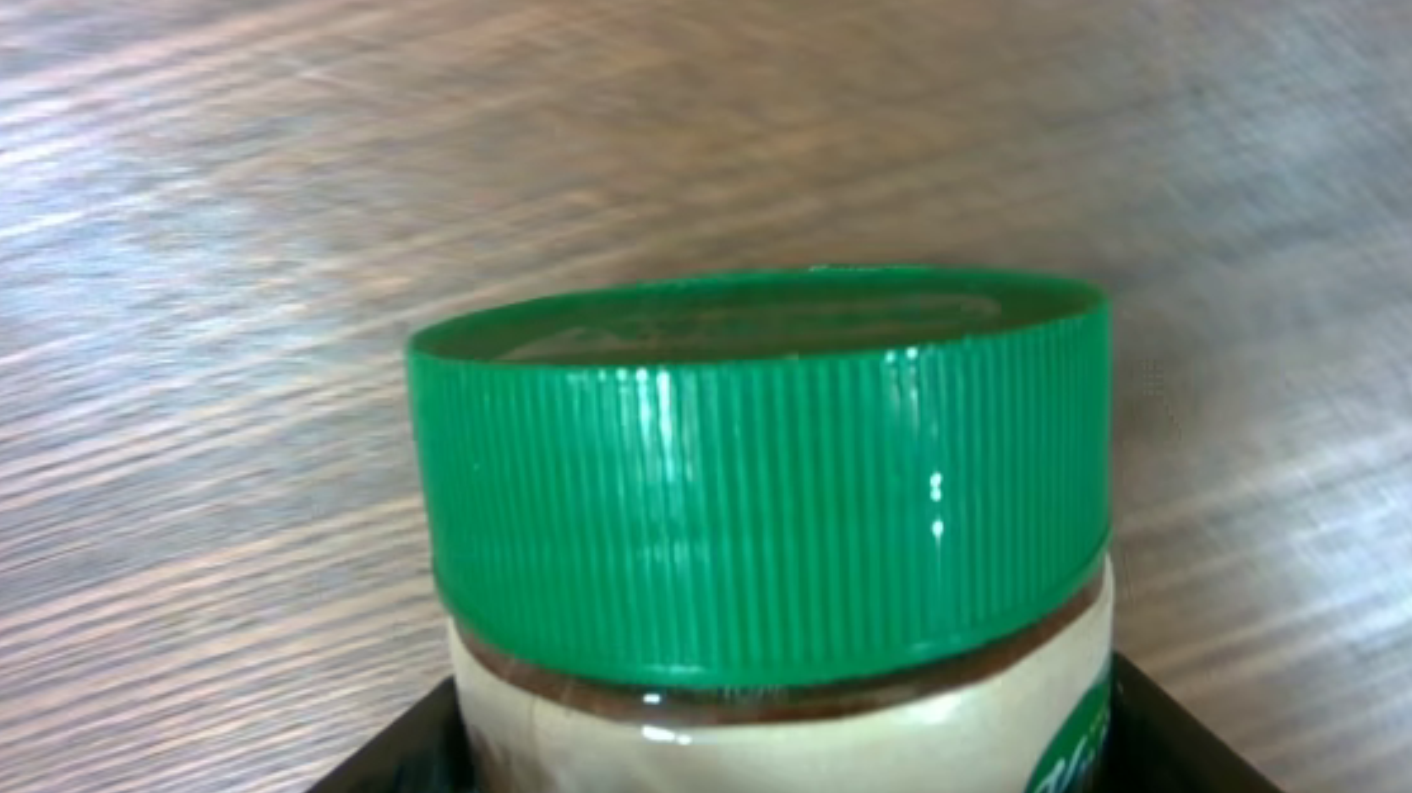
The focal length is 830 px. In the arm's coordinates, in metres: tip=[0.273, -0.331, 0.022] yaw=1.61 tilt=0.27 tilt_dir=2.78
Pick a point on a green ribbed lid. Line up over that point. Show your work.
Green ribbed lid: pixel (759, 475)
Going straight down, the gripper lands at: (773, 589)
Error right in the image: about -0.006 m
Error up in the image: about 0.036 m
Image right, in the arm's axes = (cos(yaw), sin(yaw)) = (cos(1.61), sin(1.61)) = (-0.039, 0.999)
Image up, in the arm's axes = (-sin(yaw), cos(yaw)) = (-0.999, -0.039)
Move = error right * image right + error up * image up = -0.006 * (-0.039, 0.999) + 0.036 * (-0.999, -0.039) = (-0.036, -0.007) m
New position = tip + move = (0.273, -0.331) + (-0.036, -0.007) = (0.237, -0.338) m
Length of the move = sqrt((-0.036)^2 + (-0.007)^2) = 0.037 m
Lined up already (within 0.02 m)? 0.037 >= 0.02, so no
